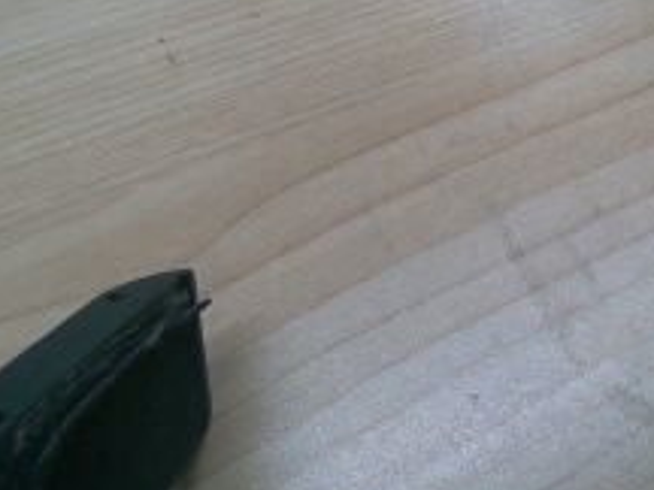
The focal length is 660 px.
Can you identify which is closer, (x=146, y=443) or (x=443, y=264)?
(x=146, y=443)

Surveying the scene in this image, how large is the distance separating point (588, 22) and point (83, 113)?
0.101m

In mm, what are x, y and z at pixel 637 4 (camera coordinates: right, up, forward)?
(63, 50, 127)

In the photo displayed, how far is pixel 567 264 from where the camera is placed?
104mm

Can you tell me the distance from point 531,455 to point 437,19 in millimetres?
88

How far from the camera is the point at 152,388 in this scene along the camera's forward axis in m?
0.078

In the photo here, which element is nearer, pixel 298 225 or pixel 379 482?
pixel 379 482

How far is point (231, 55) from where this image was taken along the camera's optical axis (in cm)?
13.7

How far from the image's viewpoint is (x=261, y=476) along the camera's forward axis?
9.8 centimetres

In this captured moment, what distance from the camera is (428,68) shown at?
128 millimetres

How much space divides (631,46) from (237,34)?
0.079 m

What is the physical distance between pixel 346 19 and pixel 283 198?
43mm

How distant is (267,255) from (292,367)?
2.0 centimetres

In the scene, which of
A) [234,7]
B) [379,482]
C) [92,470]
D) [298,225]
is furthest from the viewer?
[234,7]

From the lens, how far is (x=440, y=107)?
4.84 inches

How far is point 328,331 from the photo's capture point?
107 millimetres

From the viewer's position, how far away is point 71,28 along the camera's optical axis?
0.486 ft

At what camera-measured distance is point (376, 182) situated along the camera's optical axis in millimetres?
118

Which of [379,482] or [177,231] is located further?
[177,231]

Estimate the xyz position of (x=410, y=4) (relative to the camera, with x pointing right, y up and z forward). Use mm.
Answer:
(18, 50, 136)

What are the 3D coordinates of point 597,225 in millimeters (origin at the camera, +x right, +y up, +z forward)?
(46, 3, 106)

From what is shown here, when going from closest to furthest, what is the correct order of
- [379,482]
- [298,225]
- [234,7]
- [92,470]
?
[92,470], [379,482], [298,225], [234,7]

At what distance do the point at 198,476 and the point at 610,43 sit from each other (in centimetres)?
10.7
